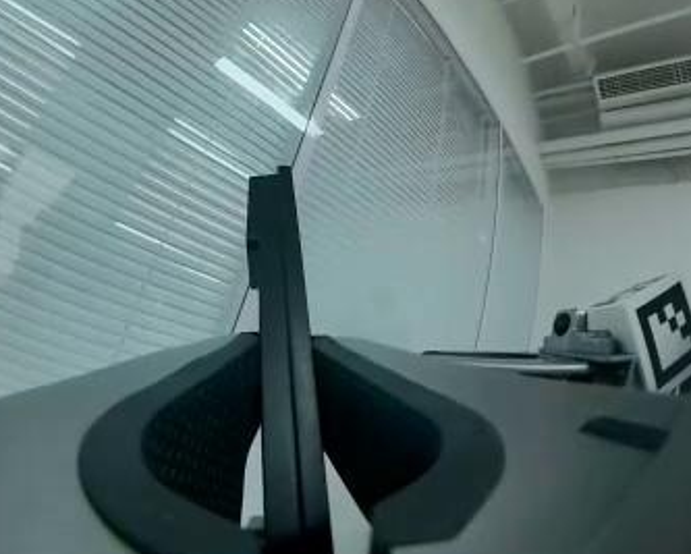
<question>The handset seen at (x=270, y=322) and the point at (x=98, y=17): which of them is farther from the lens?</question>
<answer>The point at (x=98, y=17)</answer>
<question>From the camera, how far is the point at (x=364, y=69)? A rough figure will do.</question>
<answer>708 mm</answer>
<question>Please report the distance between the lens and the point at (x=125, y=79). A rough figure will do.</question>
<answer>328 mm</answer>
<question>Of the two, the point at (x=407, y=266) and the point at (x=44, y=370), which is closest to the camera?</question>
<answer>The point at (x=44, y=370)</answer>
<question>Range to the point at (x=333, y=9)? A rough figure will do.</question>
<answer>607 mm</answer>
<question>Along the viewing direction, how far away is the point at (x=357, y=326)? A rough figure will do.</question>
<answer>778 mm</answer>
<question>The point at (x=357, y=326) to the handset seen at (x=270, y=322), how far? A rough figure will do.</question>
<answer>680 mm</answer>
